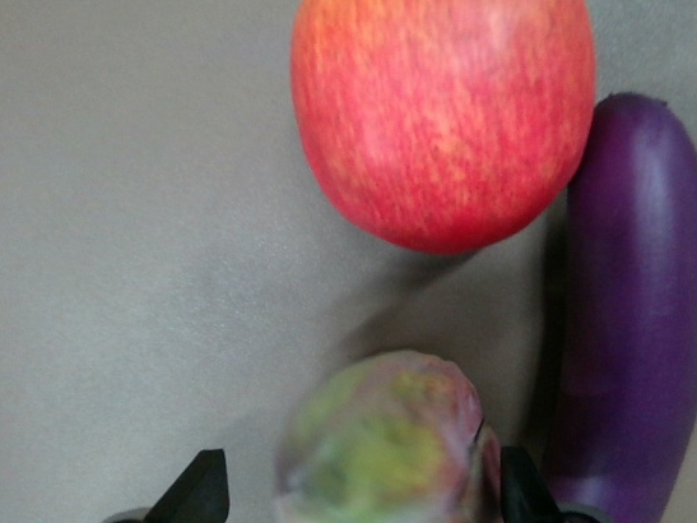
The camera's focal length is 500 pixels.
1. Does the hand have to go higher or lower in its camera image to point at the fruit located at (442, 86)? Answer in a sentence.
It has to go up to point at the fruit located at (442, 86).
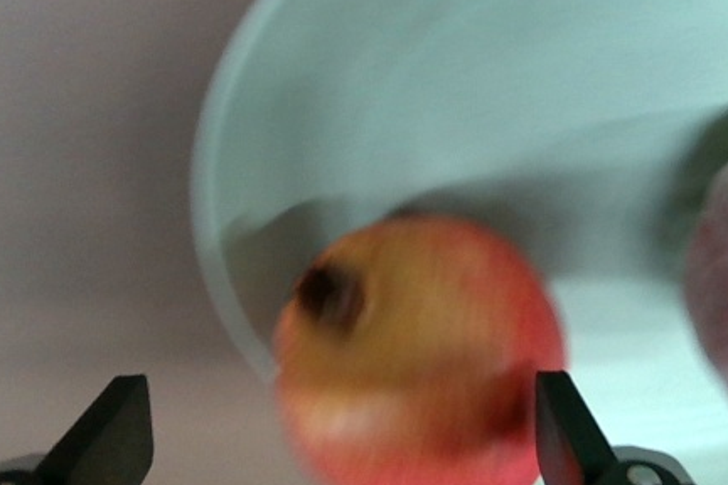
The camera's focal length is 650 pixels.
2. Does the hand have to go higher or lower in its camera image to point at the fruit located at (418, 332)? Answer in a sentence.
It has to go up to point at the fruit located at (418, 332).
